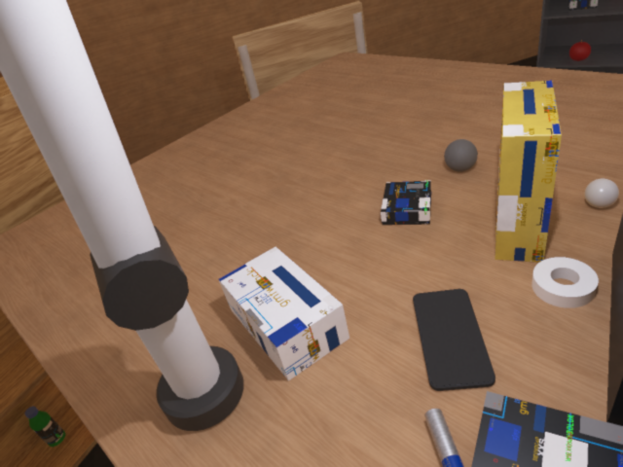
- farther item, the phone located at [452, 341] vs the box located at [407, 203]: The box.
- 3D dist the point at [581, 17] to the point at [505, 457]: 84.1 in.
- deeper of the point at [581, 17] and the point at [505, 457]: The point at [581, 17].
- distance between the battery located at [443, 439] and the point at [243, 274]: 12.4 in.
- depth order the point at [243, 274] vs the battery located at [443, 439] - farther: The point at [243, 274].
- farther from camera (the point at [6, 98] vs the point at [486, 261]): The point at [6, 98].
